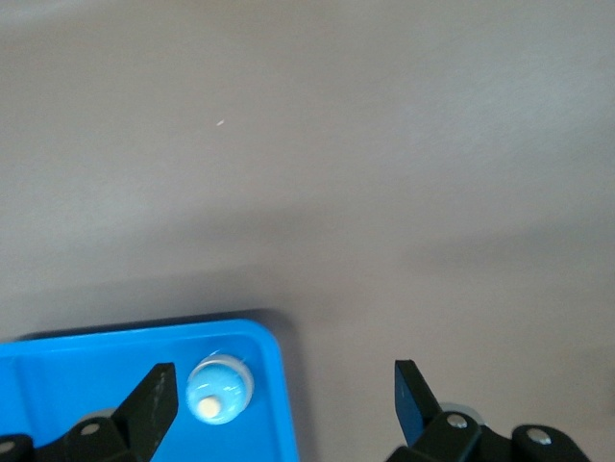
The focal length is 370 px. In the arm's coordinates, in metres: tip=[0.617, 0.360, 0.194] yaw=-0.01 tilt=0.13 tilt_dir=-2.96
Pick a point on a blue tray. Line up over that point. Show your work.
Blue tray: pixel (59, 379)
Spot straight below the gripper: (323, 266)
Offset right in the picture ≈ -0.288 m
Offset up in the picture ≈ -0.129 m
Picture right, in the arm's axes = (cos(yaw), sin(yaw)) = (cos(-0.01), sin(-0.01)) = (1.000, -0.010)
Picture up, in the arm's axes = (-sin(yaw), cos(yaw)) = (0.010, 1.000)
Move = offset right × picture right + offset up × picture up = -0.288 × (1.000, -0.010) + (-0.129) × (0.010, 1.000) = (-0.289, -0.126) m
Target = tip + move = (0.617, 0.360) + (-0.289, -0.126) = (0.328, 0.234) m
Length of the move = √((-0.289)² + (-0.126)²) = 0.315 m
Lined up before moving (within 0.02 m)? 0.315 ≥ 0.02, so no
